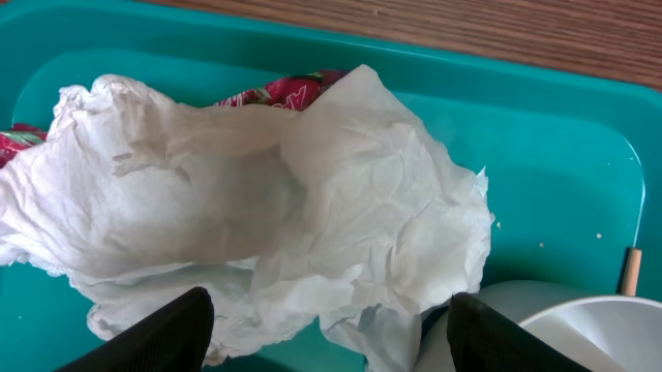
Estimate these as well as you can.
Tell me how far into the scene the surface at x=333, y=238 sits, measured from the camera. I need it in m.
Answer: 0.100 m or so.
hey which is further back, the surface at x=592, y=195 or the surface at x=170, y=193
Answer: It would be the surface at x=592, y=195.
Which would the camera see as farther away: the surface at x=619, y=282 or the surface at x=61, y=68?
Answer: The surface at x=619, y=282, by depth.
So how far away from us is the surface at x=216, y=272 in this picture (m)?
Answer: It's 0.123 m away.
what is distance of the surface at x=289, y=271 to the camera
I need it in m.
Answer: 0.103 m or so.
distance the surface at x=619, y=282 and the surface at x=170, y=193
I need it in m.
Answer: Looks like 0.193 m.
